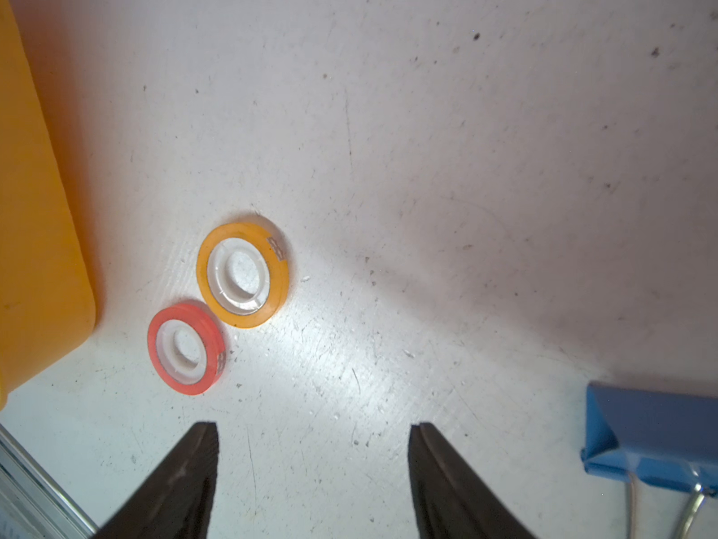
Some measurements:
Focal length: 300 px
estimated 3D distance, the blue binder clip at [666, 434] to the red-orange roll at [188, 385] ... 22.0 centimetres
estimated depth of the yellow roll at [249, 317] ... 15.8 centimetres
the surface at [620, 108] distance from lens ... 11.8 centimetres
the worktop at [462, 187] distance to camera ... 13.3 centimetres
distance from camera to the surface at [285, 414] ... 17.4 centimetres
